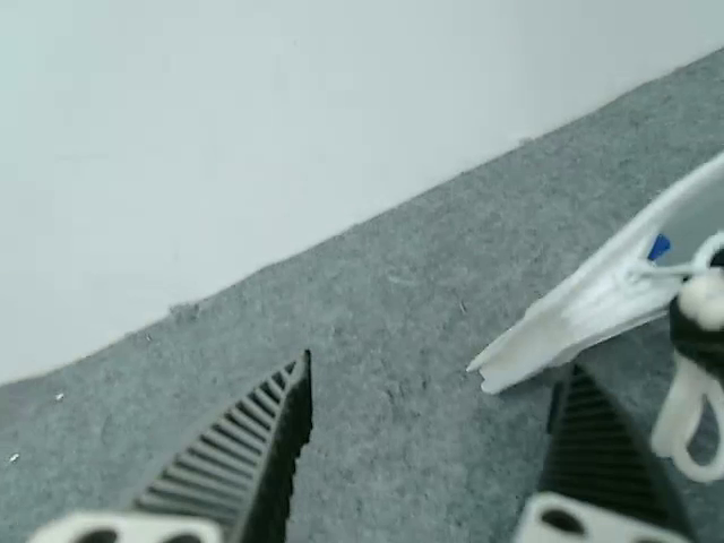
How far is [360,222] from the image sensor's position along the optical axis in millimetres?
516

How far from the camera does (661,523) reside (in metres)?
0.07

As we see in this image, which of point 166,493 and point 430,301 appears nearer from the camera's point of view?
point 166,493

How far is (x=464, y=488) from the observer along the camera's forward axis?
0.915 feet

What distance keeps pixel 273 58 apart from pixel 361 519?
362 millimetres

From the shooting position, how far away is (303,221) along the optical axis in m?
0.51

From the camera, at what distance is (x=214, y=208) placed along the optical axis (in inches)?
19.92

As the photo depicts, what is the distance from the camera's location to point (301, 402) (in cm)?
11.6

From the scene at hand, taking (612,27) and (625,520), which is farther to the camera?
(612,27)

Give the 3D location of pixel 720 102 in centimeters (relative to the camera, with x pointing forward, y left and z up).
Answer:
(39.1, -27.5, 13.4)

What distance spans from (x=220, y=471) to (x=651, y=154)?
400 mm

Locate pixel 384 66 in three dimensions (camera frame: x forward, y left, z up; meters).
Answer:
(0.448, -0.019, 0.184)

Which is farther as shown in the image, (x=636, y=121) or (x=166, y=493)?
(x=636, y=121)

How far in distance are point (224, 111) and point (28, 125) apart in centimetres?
17.0

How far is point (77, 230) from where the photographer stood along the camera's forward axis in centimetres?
51.6

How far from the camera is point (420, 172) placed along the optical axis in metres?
0.49

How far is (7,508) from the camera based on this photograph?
0.41 meters

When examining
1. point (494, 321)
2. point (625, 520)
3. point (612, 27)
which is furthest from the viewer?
point (612, 27)

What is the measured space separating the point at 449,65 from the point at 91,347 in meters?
0.48

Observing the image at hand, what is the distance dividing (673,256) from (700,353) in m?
0.03

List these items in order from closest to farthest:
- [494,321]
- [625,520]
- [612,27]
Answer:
[625,520] < [494,321] < [612,27]

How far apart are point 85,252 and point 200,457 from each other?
51.4 cm

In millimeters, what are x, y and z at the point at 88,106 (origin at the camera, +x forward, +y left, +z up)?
(444, 238, 147)
